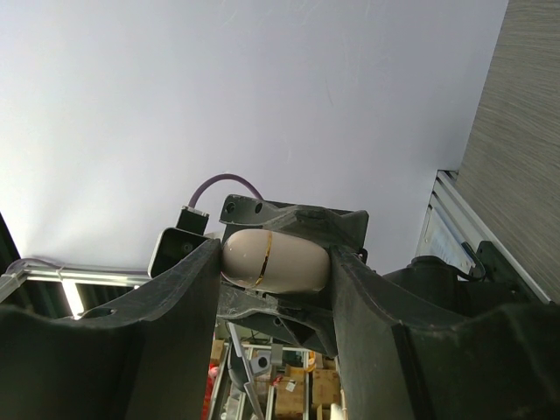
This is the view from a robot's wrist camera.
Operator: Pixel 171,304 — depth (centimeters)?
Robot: About 7.8 centimeters.
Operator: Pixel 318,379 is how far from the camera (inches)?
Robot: About 144.0 inches.
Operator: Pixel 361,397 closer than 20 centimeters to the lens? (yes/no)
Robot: Yes.
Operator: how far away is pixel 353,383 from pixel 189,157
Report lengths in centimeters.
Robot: About 61.1 centimeters.
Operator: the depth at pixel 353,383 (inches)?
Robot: About 3.6 inches.
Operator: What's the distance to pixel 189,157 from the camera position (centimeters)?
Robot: About 65.2 centimeters.
